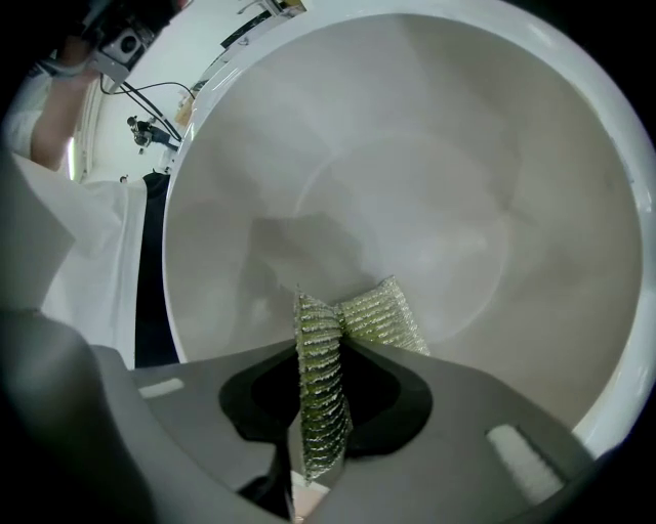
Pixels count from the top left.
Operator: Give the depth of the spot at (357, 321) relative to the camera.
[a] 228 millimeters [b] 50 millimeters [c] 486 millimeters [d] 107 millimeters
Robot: [d]
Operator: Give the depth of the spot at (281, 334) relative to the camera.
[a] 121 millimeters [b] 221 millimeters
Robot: [a]
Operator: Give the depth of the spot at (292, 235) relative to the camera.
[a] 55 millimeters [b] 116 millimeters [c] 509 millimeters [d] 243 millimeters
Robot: [b]
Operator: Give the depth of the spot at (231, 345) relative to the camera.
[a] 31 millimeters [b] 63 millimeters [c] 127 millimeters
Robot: [c]
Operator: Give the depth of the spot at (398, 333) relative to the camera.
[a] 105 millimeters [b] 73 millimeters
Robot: [a]
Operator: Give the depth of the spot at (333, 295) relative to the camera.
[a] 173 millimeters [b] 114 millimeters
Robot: [b]
